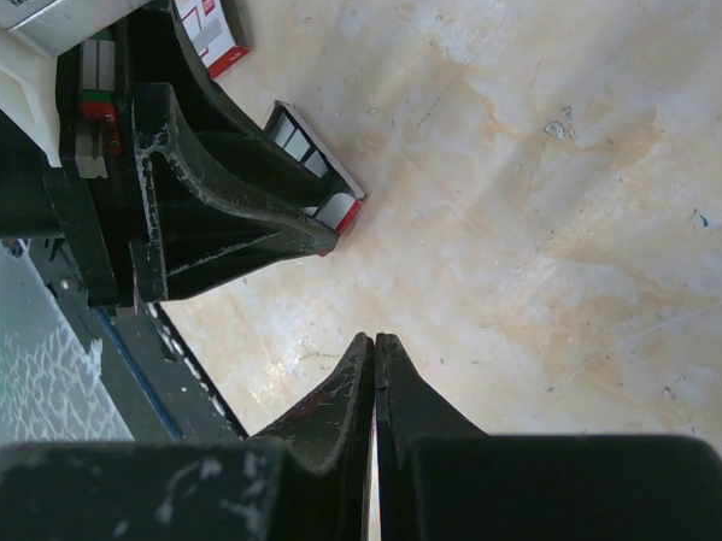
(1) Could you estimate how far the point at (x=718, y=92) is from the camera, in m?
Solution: I'd estimate 0.153 meters.
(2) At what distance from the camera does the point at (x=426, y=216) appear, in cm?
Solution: The point at (x=426, y=216) sits about 22.9 centimeters away.
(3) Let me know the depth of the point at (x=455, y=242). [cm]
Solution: It's roughly 22.2 centimeters from the lens.
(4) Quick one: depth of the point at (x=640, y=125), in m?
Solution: 0.169 meters, roughly.
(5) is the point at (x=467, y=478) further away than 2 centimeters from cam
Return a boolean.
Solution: true
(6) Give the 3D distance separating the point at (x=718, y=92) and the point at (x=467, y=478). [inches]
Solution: Around 6.8 inches.
